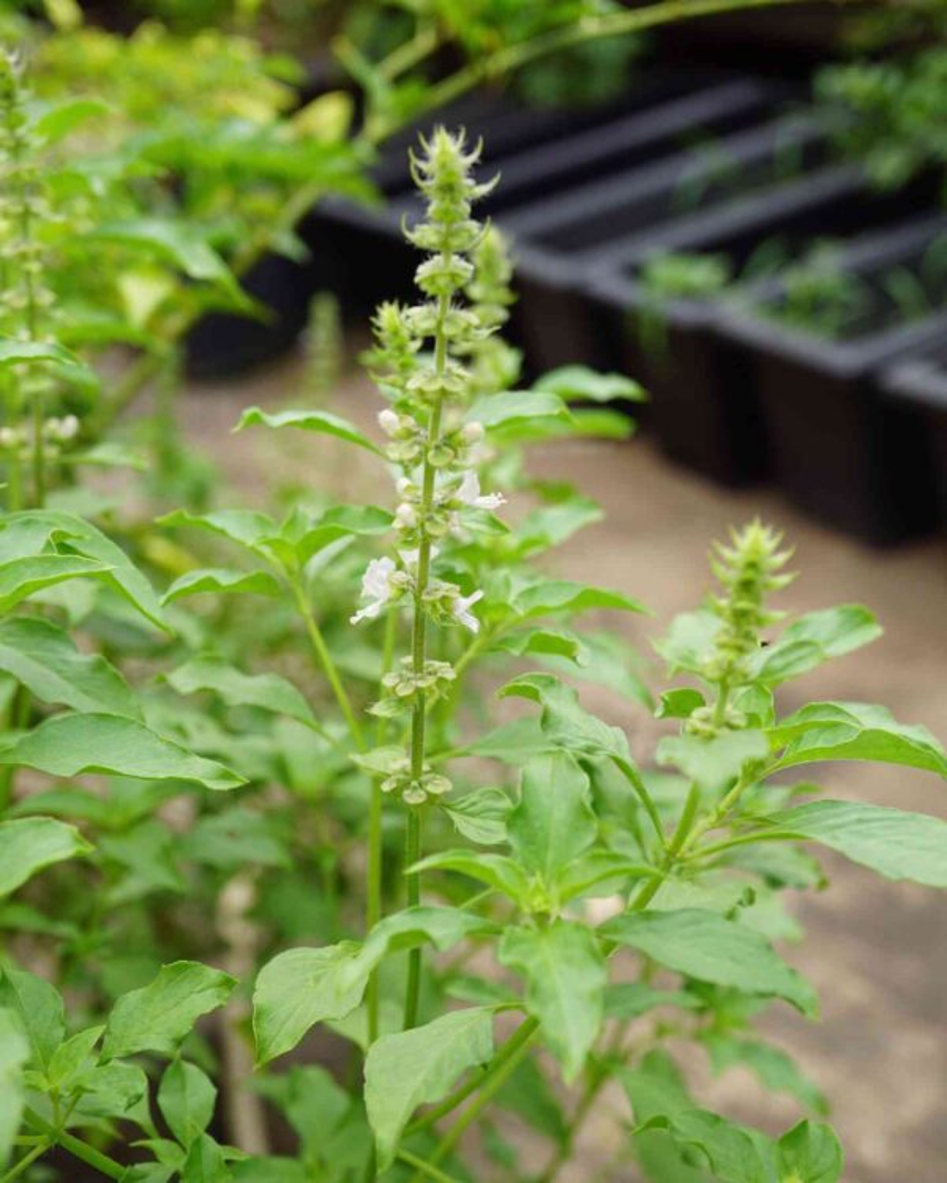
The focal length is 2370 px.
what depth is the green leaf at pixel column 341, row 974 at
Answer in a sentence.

The camera is separated from the green leaf at pixel column 341, row 974 by 32.0 cm.

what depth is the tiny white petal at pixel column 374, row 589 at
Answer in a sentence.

The camera is separated from the tiny white petal at pixel column 374, row 589 by 36.0 cm.

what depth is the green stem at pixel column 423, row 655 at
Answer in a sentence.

The camera is separated from the green stem at pixel column 423, row 655 by 36.2 cm.

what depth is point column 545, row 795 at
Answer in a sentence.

The camera is separated from point column 545, row 795 by 34.5 cm.

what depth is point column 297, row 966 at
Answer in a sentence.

The camera is separated from point column 297, row 966 by 35.6 cm.

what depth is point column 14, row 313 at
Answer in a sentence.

The camera is separated from point column 14, row 313 by 44.5 cm.

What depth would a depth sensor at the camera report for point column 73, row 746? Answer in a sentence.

The depth at point column 73, row 746 is 35.2 cm.

